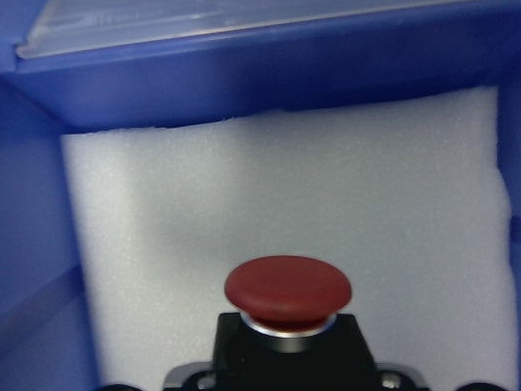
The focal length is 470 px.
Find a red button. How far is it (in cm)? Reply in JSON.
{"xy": [289, 292], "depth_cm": 13.9}
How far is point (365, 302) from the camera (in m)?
0.188
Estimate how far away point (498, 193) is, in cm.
18.2
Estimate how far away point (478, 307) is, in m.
0.186
